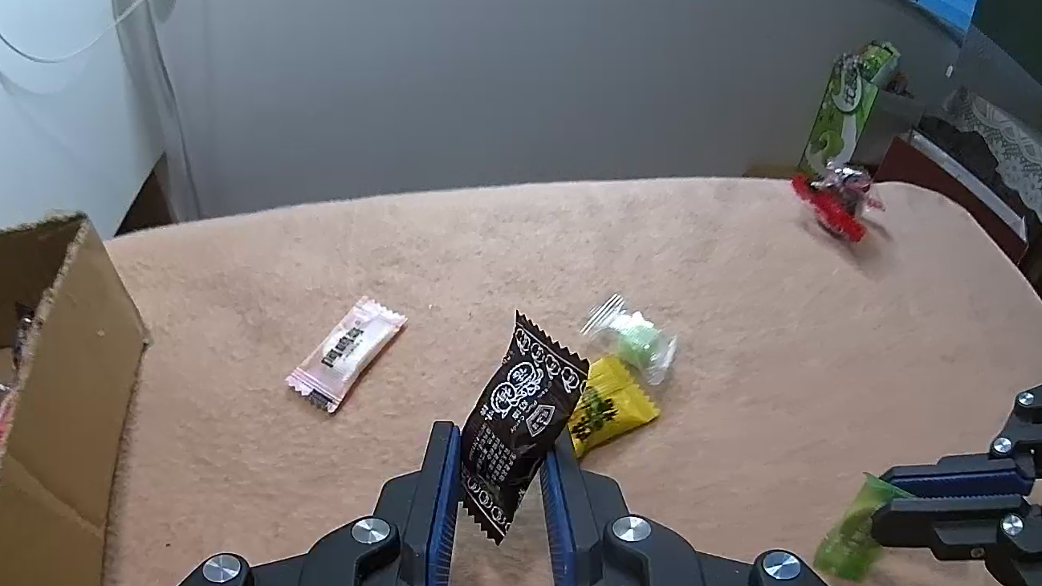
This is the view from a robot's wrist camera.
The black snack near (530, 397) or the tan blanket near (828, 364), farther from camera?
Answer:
tan blanket
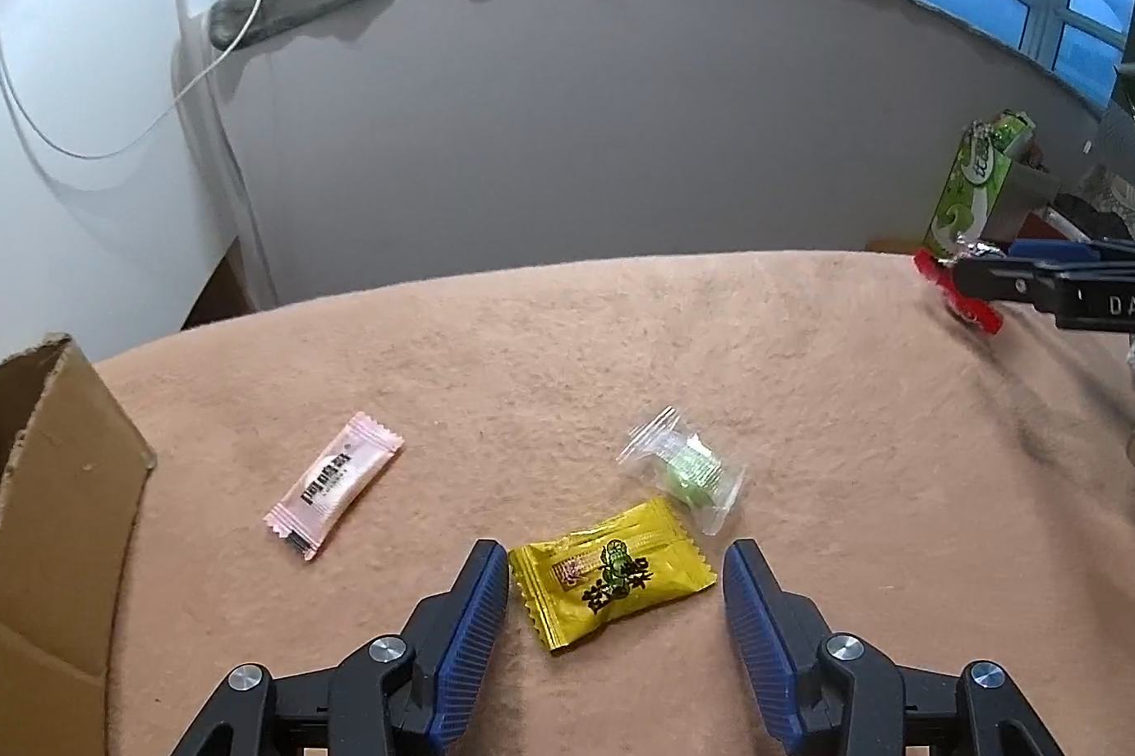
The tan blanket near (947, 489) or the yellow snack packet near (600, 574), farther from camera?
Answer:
tan blanket
